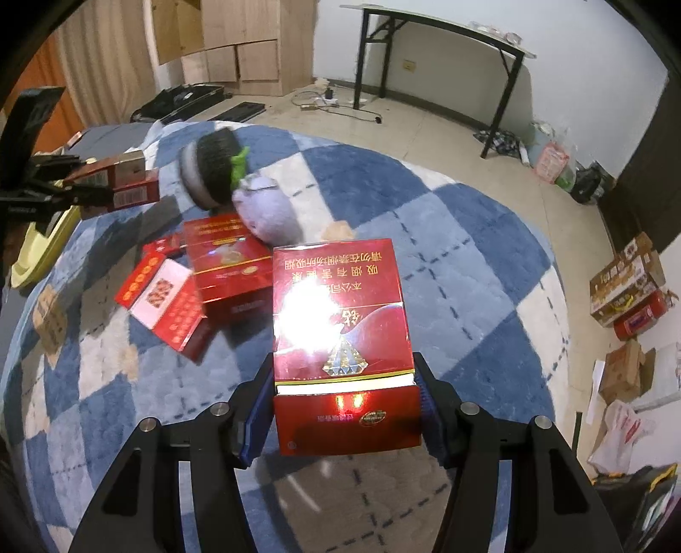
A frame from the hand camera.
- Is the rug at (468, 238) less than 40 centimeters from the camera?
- Yes.
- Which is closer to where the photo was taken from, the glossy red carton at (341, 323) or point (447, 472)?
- The glossy red carton at (341, 323).
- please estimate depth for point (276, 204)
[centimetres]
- Around 18.0 centimeters.
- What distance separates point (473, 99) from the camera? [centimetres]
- Around 119.4 centimeters.
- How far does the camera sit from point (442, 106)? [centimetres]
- Around 133.8 centimeters.
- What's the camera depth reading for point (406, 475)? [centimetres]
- Around 14.1 centimeters.
